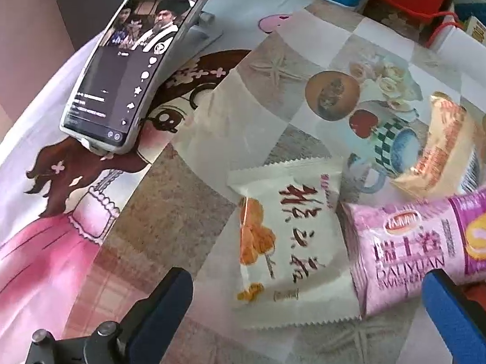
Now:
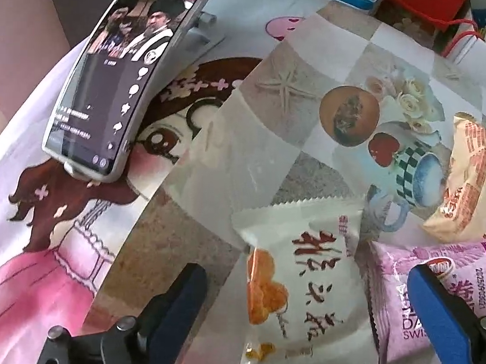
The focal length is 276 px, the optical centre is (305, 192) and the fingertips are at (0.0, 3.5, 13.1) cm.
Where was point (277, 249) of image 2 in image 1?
[265, 198]
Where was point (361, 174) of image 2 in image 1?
[341, 144]
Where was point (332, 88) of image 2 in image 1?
[317, 72]
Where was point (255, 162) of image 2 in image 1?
[248, 130]
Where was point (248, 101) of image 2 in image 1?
[244, 80]
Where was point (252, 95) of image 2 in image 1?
[247, 75]
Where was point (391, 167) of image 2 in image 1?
[370, 138]
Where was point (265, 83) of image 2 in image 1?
[258, 66]
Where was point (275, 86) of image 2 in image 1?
[267, 69]
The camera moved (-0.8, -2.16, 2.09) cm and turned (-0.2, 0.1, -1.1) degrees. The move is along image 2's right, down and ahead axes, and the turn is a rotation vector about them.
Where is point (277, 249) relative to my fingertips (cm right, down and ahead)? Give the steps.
In image 1: (265, 198)
Lens distortion: small
Corrected for the turn = (265, 198) rotated by (0.2, -0.1, 1.1) degrees = (264, 196)
Parallax in y = 196 - 249 = -53 px
Pixels from centre = 196 - 192 = 4 px
Depth = (focal length · move down - pixels from centre · move ahead) / parallax = (276 · (-2.16) - 4 · 2.09) / (-53) = (-596.16 - 8.36) / (-53) = -604.52 / (-53) = 11.4 cm
Right of the camera = (x - centre x) · depth / focal length = (277 - 305) · 11.4 / 276 = -1.2 cm
Down from the camera = (y - centre y) · depth / focal length = (249 - 192) · 11.4 / 276 = 2.4 cm
From the fingertips = (right, down, depth) - fingertips = (-1.2, 2.4, 11.4) - (0.0, 3.5, 13.1) = (-1.2, -1.1, -1.7) cm
Between the fingers? maybe
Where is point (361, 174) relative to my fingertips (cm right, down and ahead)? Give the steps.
In image 1: (341, 144)
Lens distortion: small
Corrected for the turn = (341, 144) rotated by (0.2, -0.1, 1.1) degrees = (341, 144)
Parallax in y = 144 - 174 = -30 px
Pixels from centre = 144 - 192 = -48 px
Depth = (focal length · move down - pixels from centre · move ahead) / parallax = (276 · (-2.16) - (-48) · 2.09) / (-30) = (-596.16 - (-100.32)) / (-30) = -495.84 / (-30) = 16.5 cm
Right of the camera = (x - centre x) · depth / focal length = (361 - 305) · 16.5 / 276 = 3.3 cm
Down from the camera = (y - centre y) · depth / focal length = (174 - 192) · 16.5 / 276 = -1.1 cm
From the fingertips = (right, down, depth) - fingertips = (3.3, -1.1, 16.5) - (0.0, 3.5, 13.1) = (3.3, -4.6, 3.4) cm
Between the fingers? no
